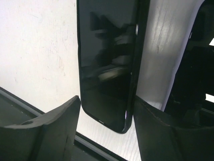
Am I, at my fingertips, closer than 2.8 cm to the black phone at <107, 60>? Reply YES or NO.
NO
